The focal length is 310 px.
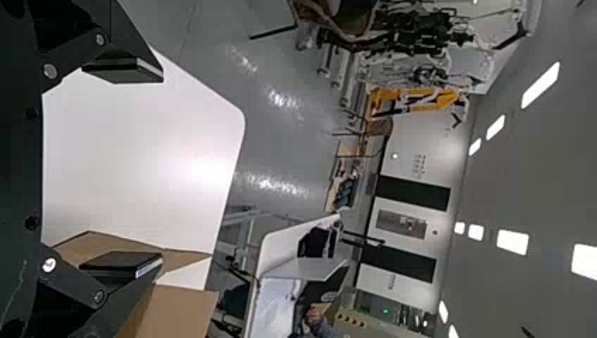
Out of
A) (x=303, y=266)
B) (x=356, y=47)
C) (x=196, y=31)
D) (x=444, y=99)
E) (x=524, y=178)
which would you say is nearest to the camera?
(x=303, y=266)

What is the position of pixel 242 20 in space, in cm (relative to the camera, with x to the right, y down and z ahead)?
(-36.3, -95.1, 196.0)

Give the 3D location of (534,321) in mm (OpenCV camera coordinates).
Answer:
(2634, 1733, 3384)

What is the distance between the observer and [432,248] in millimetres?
8261

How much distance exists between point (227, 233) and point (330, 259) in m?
1.017

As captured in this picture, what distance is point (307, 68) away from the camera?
10.036ft

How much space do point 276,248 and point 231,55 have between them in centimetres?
129.3

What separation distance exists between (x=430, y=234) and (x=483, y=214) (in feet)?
7.439

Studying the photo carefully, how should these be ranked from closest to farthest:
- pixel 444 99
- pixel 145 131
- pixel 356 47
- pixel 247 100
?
pixel 145 131 < pixel 247 100 < pixel 356 47 < pixel 444 99

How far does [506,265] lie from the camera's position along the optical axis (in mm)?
4484

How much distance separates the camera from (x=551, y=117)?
3993 mm

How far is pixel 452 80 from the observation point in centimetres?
363.1

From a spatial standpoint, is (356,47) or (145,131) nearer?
(145,131)

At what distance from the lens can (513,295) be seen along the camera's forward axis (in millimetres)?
4033

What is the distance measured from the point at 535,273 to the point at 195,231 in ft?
14.427

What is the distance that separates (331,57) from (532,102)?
11.875 ft

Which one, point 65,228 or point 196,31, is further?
point 196,31

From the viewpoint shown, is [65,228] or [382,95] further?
[382,95]

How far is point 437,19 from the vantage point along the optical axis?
2.468 m

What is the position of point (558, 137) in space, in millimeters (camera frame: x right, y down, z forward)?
(3183, -371, 3709)

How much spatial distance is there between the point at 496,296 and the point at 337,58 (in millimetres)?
4257

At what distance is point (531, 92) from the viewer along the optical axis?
190.15 inches

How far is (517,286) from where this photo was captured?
12.992 feet
